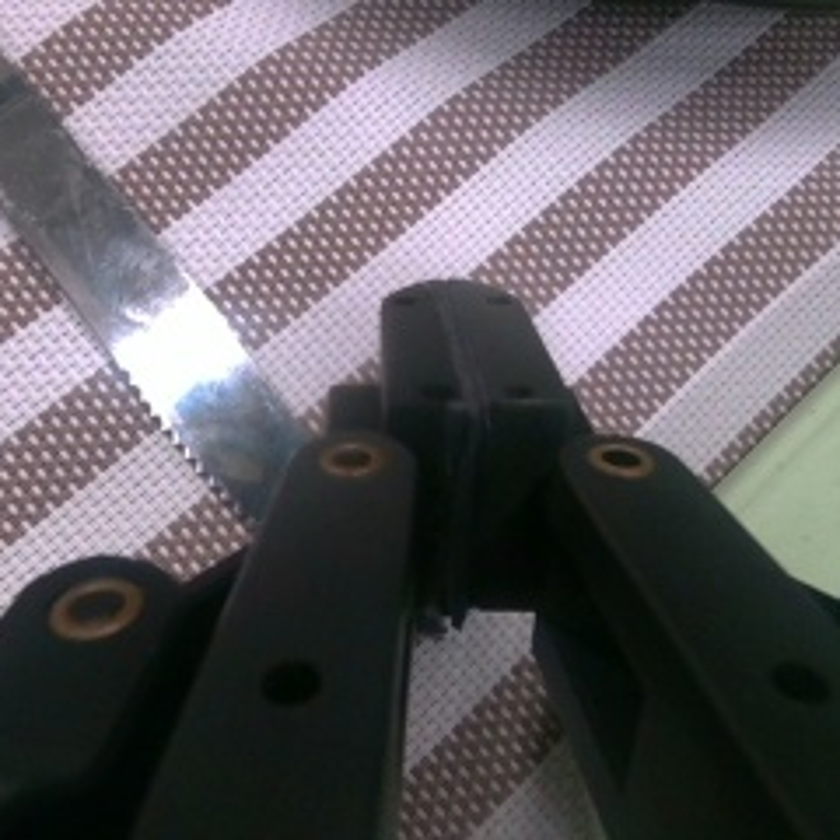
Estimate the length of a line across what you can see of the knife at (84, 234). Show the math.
Actual size ~ 1.4 cm
Endpoints: (47, 263), (125, 203)
Size in pixels = sqrt((125 - 47)**2 + (263 - 203)**2) = 98 px
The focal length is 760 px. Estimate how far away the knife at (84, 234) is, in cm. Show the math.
Depth = focal length * actual size / size in pixels = 760 * 1.4 / 98 = 10.9 cm
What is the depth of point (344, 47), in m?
0.118
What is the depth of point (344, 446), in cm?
8.0
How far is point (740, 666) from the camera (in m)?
0.054
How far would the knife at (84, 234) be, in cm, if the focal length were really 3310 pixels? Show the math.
Depth = focal length * actual size / size in pixels = 3310 * 1.4 / 98 = 47.3 cm
